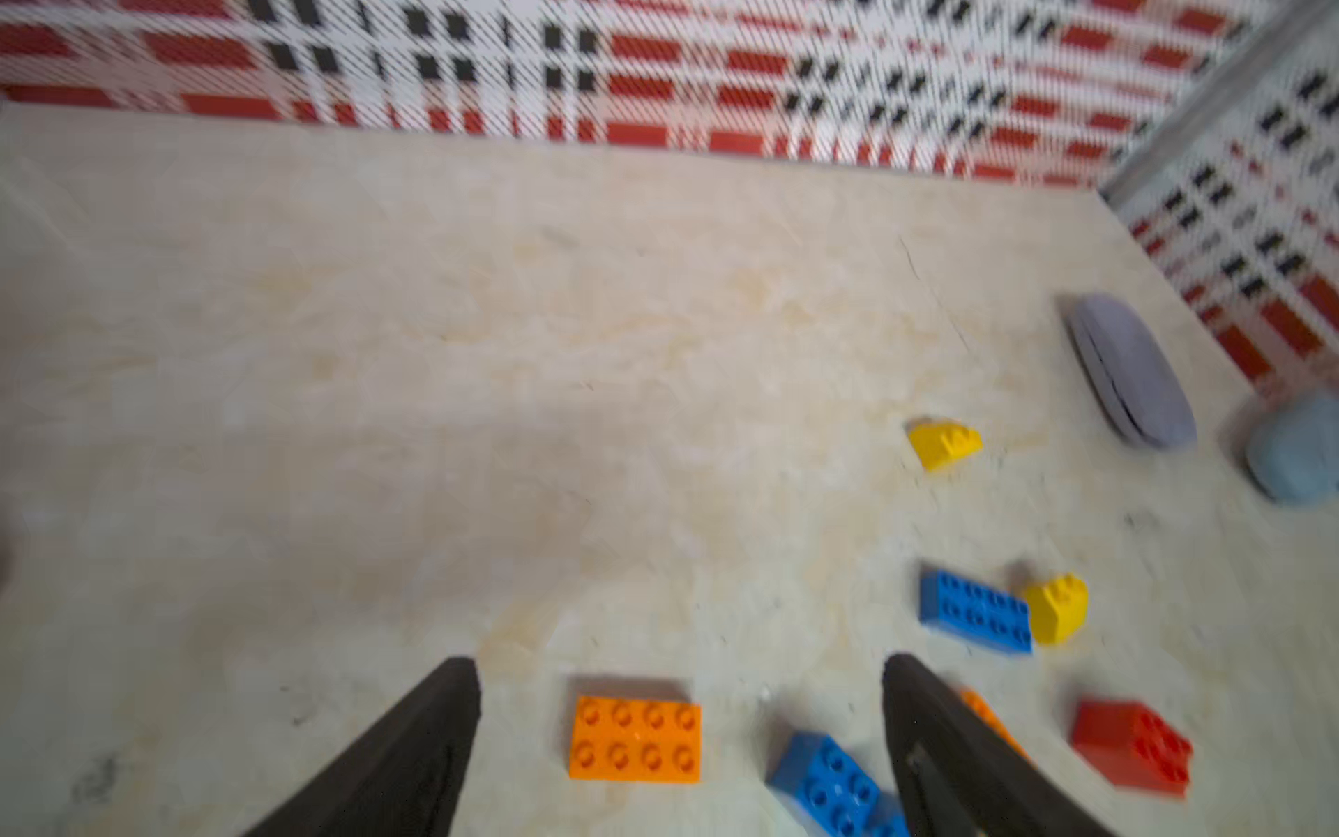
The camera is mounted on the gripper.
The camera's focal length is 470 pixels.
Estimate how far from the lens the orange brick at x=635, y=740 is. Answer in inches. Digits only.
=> 9.0
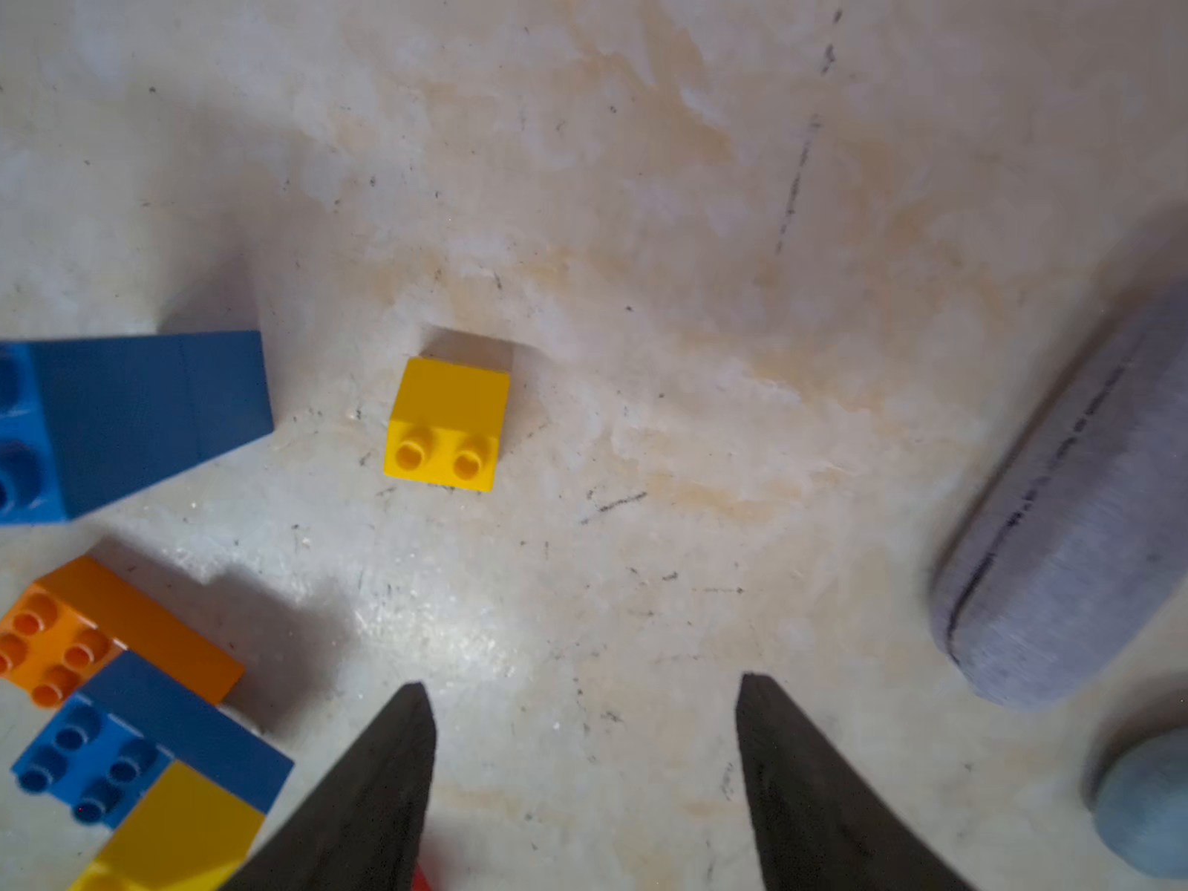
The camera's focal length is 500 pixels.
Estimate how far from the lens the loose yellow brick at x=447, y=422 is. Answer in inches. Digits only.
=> 5.7
